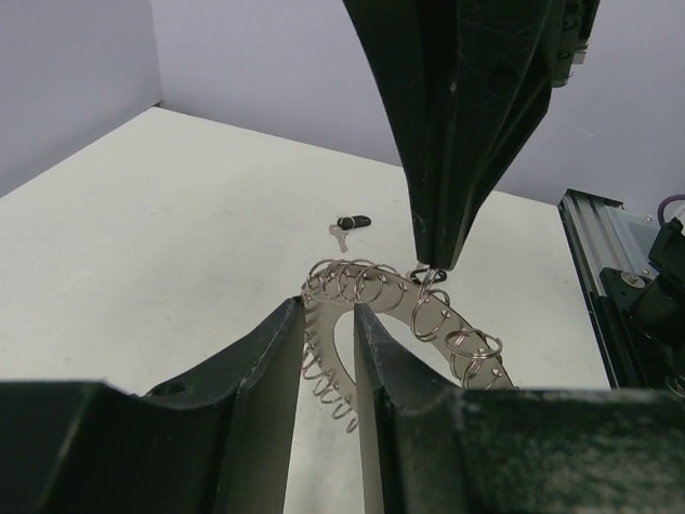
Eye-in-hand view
Estimate the distance that separates the point at (641, 260) and the point at (152, 331).
Options: 33 centimeters | 64 centimeters
64 centimeters
Please tell me the depth of the point at (126, 331) as seen from the camera.
Options: 38 centimeters | 79 centimeters | 163 centimeters
38 centimeters
What's the camera's distance to the point at (353, 490)?
Options: 14 centimeters | 31 centimeters
31 centimeters
Tell me the distance from the viewpoint to the point at (526, 184).
Options: 36 centimeters | 51 centimeters | 72 centimeters
72 centimeters
What's the depth of the point at (122, 435) in this frame?
Options: 4 centimeters | 6 centimeters
4 centimeters
